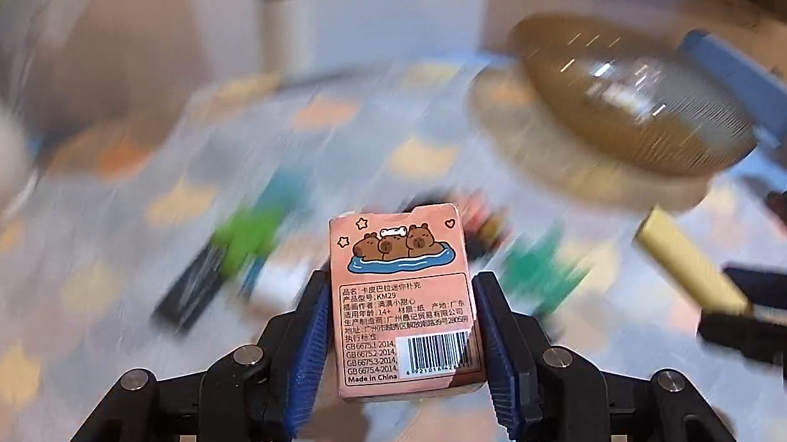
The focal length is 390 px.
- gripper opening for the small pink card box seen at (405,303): 3.9 centimetres.
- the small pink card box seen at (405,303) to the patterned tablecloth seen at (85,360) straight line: 20.8 centimetres.
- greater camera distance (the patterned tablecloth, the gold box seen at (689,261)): The patterned tablecloth.
